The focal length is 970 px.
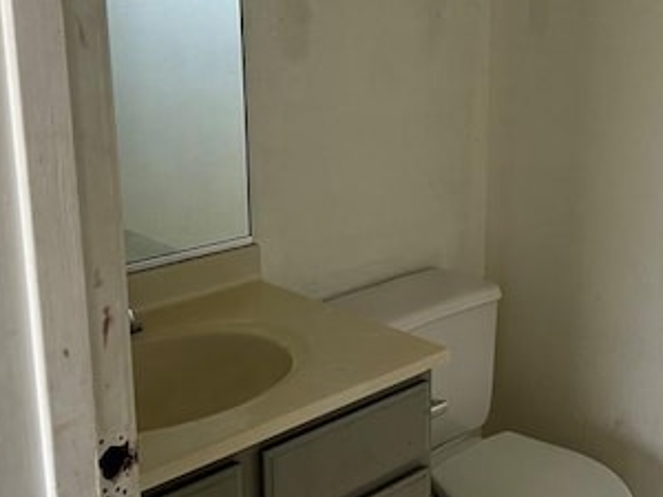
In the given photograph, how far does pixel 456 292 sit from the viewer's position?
223 centimetres

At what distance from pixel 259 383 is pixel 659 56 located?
113cm

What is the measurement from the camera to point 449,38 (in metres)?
2.33

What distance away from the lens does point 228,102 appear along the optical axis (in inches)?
76.7

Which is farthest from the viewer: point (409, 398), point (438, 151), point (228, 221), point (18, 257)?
point (438, 151)

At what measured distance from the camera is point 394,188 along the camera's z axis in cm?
230

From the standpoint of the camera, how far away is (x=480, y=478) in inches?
82.5

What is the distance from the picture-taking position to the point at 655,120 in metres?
2.12

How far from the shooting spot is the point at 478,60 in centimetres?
242

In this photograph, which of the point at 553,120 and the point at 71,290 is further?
the point at 553,120

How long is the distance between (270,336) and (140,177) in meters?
0.39

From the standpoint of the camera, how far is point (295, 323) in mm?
1845

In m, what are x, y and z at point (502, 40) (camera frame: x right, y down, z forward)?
(0.43, -0.53, 2.40)

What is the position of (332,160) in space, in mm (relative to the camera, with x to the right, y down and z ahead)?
(5, -197, 2153)

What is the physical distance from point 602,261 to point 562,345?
0.27 meters

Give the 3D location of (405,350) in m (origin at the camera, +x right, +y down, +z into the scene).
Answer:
(0.13, 0.18, 1.71)

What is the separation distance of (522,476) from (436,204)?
0.70m

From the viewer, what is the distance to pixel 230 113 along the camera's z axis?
1.96m

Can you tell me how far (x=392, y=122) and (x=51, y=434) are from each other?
1537mm

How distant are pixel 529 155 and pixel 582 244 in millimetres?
265

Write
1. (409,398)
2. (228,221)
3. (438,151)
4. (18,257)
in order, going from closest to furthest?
(18,257) → (409,398) → (228,221) → (438,151)

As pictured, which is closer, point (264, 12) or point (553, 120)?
point (264, 12)
